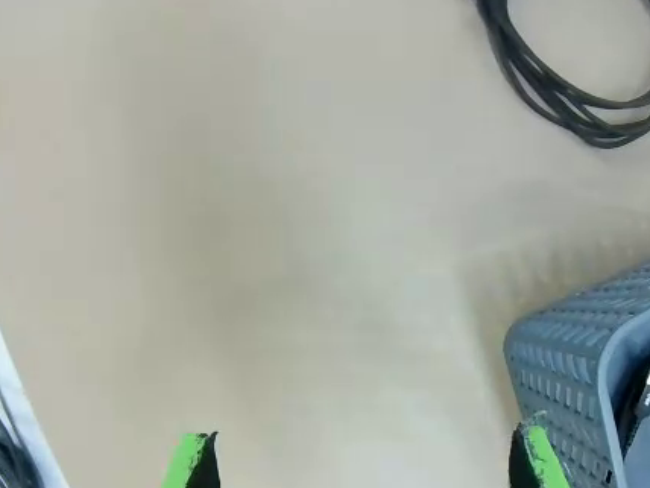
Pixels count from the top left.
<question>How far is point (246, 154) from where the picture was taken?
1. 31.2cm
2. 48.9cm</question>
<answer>1. 31.2cm</answer>
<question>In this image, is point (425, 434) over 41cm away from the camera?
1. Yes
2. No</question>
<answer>2. No</answer>
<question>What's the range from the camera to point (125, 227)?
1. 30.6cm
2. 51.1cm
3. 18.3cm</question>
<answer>1. 30.6cm</answer>
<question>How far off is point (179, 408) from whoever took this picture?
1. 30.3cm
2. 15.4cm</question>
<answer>1. 30.3cm</answer>
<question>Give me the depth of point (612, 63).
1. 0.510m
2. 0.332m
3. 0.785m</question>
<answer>2. 0.332m</answer>
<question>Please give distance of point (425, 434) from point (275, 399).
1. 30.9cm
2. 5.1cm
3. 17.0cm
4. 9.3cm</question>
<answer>4. 9.3cm</answer>
